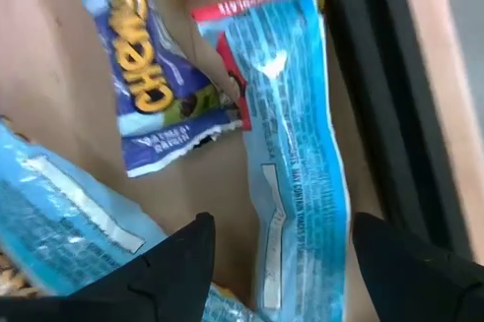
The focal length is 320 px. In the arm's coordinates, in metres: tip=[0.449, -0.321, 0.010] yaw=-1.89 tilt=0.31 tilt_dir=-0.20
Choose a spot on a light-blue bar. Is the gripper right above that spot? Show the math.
Light-blue bar: pixel (293, 167)
Where the gripper would land: (292, 228)
Gap right in the picture ≈ -0.001 m
Gap up in the picture ≈ 0.021 m
Picture right, in the arm's axes = (cos(yaw), sin(yaw)) = (cos(-1.89), sin(-1.89)) = (-0.314, -0.949)
Picture up, in the arm's axes = (-sin(yaw), cos(yaw)) = (0.949, -0.314)
Move = gap right × picture right + gap up × picture up = -0.001 × (-0.314, -0.949) + 0.021 × (0.949, -0.314) = (0.020, -0.006) m
New position = tip + move = (0.449, -0.321) + (0.020, -0.006) = (0.469, -0.327) m
Length of the move = √(0.020² + (-0.006)²) = 0.021 m
Lined up (within 0.02 m)? 0.021 ≥ 0.02, so no
